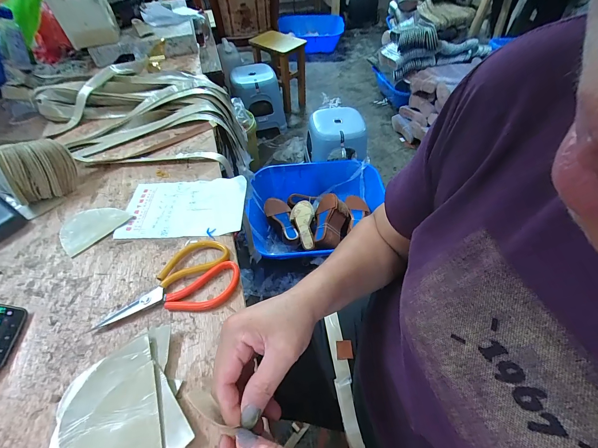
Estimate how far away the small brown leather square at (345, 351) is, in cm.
44.5
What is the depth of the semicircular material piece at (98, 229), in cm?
46.4
